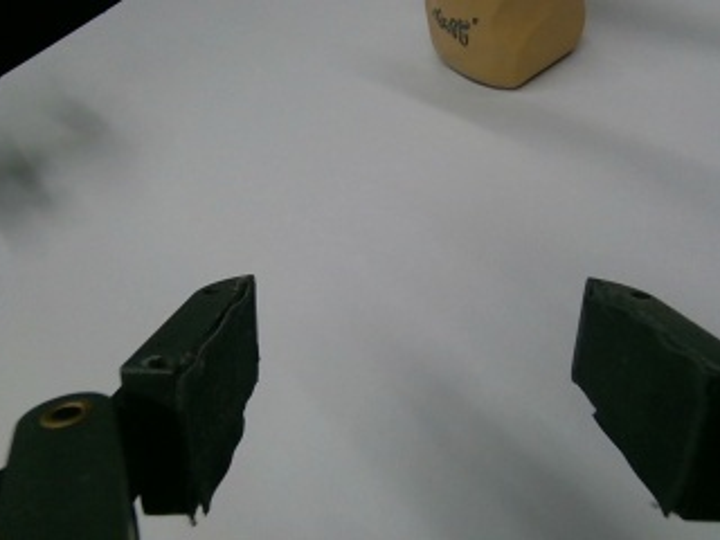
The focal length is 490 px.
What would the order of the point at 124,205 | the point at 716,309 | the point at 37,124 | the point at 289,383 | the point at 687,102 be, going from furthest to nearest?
the point at 37,124, the point at 124,205, the point at 687,102, the point at 289,383, the point at 716,309

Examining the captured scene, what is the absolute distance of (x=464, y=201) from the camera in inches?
8.50

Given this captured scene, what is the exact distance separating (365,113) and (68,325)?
0.19m

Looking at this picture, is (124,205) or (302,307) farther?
(124,205)

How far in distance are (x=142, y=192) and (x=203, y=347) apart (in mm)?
256

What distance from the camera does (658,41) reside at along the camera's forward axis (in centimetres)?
24.0

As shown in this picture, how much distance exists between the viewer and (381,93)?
27.9 centimetres

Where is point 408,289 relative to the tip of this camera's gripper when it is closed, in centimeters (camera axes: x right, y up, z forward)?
(0.9, -0.1, 8.6)

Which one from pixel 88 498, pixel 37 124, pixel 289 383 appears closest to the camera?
pixel 88 498

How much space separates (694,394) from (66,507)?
79 millimetres

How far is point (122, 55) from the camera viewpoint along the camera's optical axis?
16.96 inches

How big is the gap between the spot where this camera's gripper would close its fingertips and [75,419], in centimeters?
6.9

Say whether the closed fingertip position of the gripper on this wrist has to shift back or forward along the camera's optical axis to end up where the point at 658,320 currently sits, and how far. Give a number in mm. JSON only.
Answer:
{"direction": "back", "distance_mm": 35}

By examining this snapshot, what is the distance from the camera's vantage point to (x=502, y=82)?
0.25 metres

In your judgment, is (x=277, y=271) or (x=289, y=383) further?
(x=277, y=271)

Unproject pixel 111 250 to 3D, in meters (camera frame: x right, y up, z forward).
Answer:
(-0.139, 0.011, 0.275)

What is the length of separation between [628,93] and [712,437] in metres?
0.21

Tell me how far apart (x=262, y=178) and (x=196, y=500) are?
8.51 inches

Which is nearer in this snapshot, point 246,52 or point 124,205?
point 124,205

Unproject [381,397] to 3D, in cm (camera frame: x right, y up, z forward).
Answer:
(0.8, -4.6, 17.6)

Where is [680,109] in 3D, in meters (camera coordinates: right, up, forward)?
(0.141, 0.071, 0.210)

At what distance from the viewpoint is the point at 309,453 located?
0.566 ft

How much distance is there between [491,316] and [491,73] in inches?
5.37

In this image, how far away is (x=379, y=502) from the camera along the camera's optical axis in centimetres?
15.6

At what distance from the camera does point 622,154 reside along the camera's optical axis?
0.673ft

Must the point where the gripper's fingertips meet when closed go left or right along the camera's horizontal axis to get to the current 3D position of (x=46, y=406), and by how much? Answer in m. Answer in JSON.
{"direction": "left", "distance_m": 0.053}

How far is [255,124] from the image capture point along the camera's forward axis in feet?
0.98
